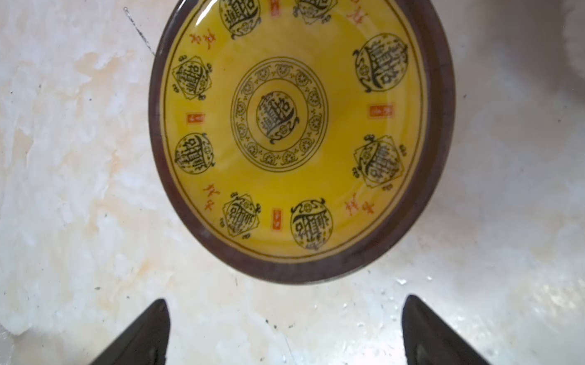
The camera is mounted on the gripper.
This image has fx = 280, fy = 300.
What depth does the camera see the spot at pixel x=282, y=264 at? 0.142 metres
Which of the two, the spot at pixel x=202, y=248 or the spot at pixel x=538, y=188, is further from the camera? The spot at pixel x=202, y=248
Along the viewing direction, how far away is the spot at pixel x=43, y=263? 0.237 metres
I'd like the distance from the camera to the spot at pixel x=31, y=261. 0.243 metres
